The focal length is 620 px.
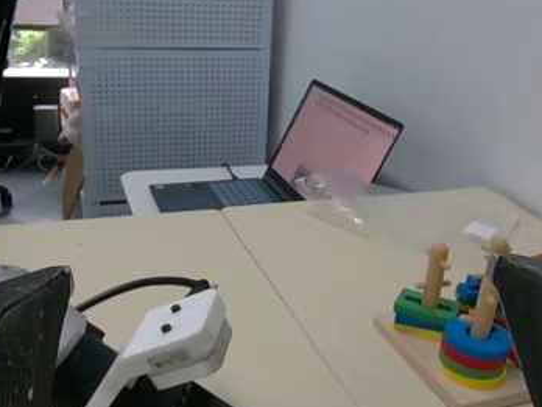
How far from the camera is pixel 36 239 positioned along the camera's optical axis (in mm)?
691

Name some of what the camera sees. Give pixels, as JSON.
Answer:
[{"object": "laptop", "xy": [316, 150]}]

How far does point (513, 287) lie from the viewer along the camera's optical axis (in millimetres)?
98

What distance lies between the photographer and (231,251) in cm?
70.8

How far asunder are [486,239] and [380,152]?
0.391m

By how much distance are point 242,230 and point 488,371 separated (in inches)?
14.27

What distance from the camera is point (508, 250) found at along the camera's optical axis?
569 mm

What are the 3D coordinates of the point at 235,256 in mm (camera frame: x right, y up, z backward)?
(-41, -61, -700)

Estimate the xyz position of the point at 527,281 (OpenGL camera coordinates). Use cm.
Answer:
(3.8, -1.2, -9.3)

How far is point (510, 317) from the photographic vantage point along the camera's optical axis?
101 millimetres

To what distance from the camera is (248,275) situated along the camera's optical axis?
0.659 m

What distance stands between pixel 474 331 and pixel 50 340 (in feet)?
1.465

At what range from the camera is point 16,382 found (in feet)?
0.248

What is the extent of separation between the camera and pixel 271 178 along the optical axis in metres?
1.413
